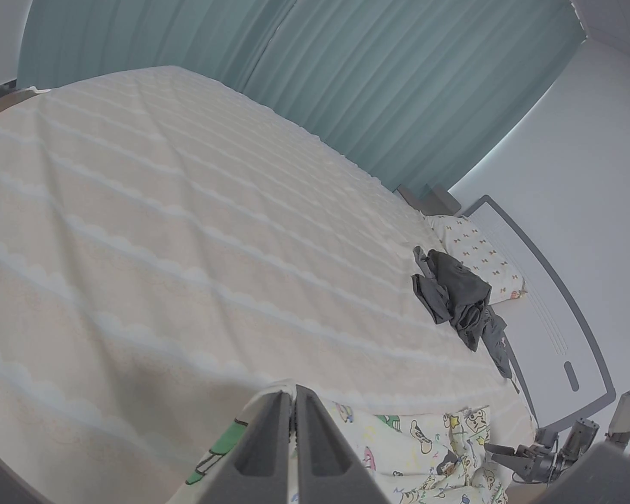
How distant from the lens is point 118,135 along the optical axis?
25.7cm

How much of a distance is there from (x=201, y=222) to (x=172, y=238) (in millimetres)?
51

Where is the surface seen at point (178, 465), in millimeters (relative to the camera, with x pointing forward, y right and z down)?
(88, -86, 138)

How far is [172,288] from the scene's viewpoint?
6.94 inches

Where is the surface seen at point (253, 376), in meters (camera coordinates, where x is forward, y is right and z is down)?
(0.172, -0.053, 0.109)

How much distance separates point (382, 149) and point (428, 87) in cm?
51.1

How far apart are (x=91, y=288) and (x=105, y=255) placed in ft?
0.124

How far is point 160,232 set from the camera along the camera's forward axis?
0.205 m

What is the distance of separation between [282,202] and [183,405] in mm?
356

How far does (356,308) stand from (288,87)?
4.280ft

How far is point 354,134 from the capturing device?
1369 millimetres

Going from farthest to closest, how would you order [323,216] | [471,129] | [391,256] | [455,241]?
[471,129], [455,241], [391,256], [323,216]

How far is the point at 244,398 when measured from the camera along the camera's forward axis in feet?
0.500

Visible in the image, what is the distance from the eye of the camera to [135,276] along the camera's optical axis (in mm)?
160

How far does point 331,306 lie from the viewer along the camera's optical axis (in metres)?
0.301

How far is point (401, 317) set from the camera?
40.5cm

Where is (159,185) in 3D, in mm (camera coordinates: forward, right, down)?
(246, -200, -92)

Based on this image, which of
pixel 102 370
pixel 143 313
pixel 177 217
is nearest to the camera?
pixel 102 370

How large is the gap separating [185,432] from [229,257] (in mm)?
183

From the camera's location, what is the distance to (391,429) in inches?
7.47

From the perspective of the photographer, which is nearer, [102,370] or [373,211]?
[102,370]

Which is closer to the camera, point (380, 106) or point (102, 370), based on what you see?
point (102, 370)

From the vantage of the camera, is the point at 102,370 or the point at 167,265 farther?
the point at 167,265
